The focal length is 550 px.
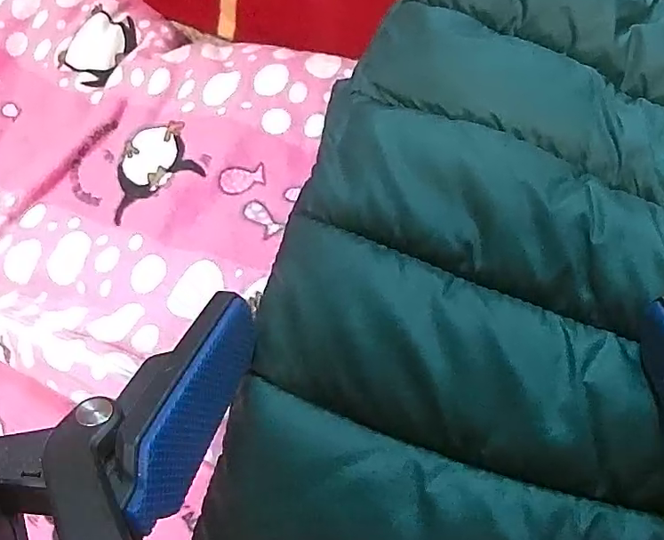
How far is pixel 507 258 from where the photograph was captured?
119 millimetres

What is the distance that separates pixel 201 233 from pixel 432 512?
0.144m

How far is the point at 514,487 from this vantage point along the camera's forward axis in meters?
0.105

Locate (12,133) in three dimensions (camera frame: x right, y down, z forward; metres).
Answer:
(-0.176, -0.061, 0.253)

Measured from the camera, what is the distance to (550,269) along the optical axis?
4.63 inches

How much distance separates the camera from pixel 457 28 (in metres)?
0.147

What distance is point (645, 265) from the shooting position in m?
0.114

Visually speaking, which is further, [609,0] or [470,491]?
[609,0]

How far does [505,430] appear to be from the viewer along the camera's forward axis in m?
0.106

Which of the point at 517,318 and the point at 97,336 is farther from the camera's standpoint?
the point at 97,336

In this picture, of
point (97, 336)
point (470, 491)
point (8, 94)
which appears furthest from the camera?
point (8, 94)

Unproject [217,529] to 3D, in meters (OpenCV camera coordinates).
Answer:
(-0.028, 0.060, 0.115)

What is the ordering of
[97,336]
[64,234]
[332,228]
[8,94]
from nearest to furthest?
1. [332,228]
2. [97,336]
3. [64,234]
4. [8,94]

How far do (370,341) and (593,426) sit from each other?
0.164 feet

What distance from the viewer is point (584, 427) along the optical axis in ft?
0.333

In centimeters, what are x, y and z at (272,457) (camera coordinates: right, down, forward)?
(-1.4, 4.1, 11.5)

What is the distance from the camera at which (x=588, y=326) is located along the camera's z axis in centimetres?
11.5

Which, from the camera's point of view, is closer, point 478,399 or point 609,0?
point 478,399

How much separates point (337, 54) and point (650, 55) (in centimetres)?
18.2

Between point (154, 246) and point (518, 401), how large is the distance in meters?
0.152

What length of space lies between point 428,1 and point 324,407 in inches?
4.84

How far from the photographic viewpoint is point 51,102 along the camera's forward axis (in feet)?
0.870

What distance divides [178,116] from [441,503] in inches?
8.35
